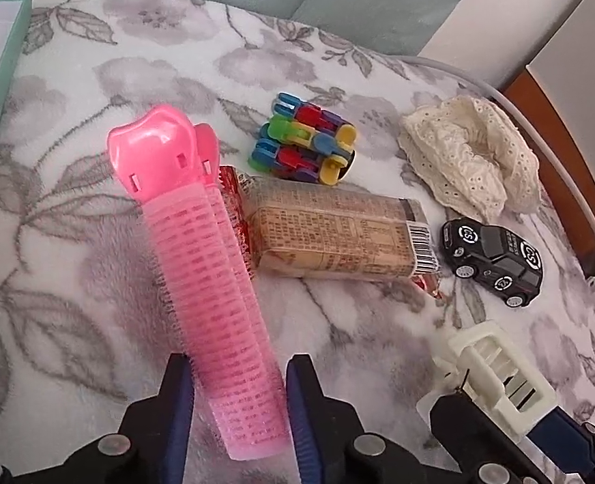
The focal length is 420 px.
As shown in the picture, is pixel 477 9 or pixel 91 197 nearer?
pixel 91 197

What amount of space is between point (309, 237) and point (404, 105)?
18.2 cm

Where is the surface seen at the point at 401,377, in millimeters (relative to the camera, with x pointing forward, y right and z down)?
(164, 44, 55)

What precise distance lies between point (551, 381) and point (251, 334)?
0.642 ft

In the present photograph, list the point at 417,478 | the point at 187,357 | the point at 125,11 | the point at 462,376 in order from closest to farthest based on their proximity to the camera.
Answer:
the point at 417,478 < the point at 187,357 < the point at 462,376 < the point at 125,11

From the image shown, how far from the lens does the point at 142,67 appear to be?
20.0cm

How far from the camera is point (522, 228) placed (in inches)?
10.71

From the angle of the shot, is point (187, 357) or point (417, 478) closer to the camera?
point (417, 478)

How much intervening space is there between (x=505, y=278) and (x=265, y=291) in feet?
0.44

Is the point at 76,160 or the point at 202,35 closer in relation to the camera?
the point at 76,160

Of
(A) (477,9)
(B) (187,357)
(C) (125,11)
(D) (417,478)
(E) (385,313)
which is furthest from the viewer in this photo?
(A) (477,9)

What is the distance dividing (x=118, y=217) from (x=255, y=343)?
0.249 feet

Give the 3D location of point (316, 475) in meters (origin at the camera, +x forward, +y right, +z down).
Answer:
(0.074, 0.005, 0.046)

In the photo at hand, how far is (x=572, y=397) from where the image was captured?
0.21 meters

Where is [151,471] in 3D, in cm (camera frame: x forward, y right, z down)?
(6.8, -2.7, 4.4)

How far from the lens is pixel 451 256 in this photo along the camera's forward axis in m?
0.21

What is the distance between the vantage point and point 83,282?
0.427 feet

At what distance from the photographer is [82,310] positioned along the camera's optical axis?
12.5 centimetres

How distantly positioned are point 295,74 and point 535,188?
16.5 centimetres

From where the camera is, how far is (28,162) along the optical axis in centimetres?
14.4

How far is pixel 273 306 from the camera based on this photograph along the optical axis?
157 mm

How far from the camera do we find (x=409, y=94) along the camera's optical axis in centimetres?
29.9

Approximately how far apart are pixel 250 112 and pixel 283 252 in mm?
97
